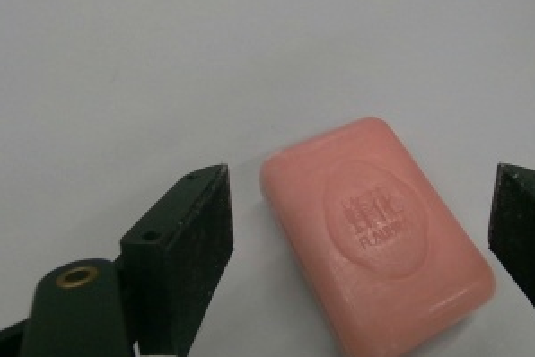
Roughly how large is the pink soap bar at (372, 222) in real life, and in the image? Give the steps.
Real size: about 7.4 cm
Endpoints: (327, 133), (429, 336)
Size in pixels = sqrt((429 - 327)^2 + (336 - 133)^2) = 227 px
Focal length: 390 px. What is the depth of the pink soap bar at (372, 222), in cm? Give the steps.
Depth = focal length * real size / size in pixels = 390 * 7.4 / 227 = 12.7 cm
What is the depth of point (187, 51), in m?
0.196
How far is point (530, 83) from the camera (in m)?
0.197
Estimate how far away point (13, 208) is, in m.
0.150
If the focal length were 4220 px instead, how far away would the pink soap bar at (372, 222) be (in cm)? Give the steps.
Depth = focal length * real size / size in pixels = 4220 * 7.4 / 227 = 137.6 cm
